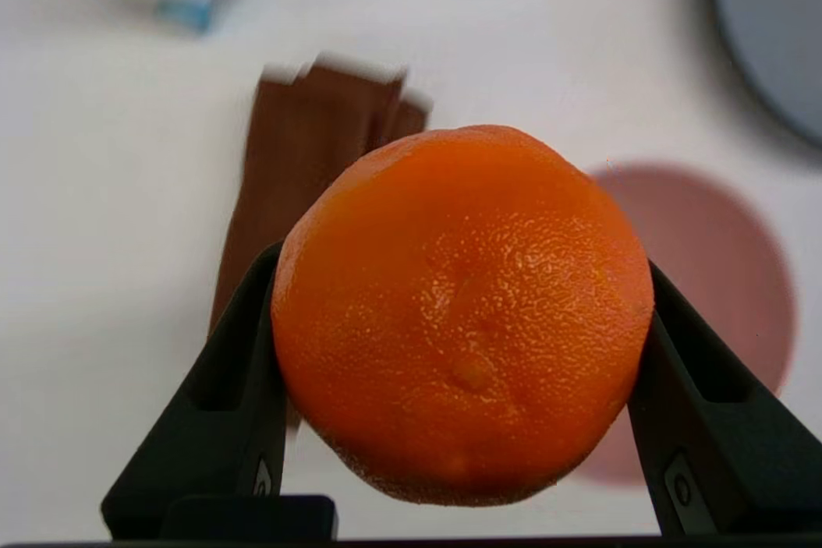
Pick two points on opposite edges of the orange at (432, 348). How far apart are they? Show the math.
Actual size ≈ 6.3 cm
Edges: (338, 454), (587, 177)
Apparent size = sqrt((587 - 338)^2 + (454 - 177)^2) = 372 px
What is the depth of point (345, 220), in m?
0.082
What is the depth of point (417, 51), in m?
0.278
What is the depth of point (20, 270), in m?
0.270
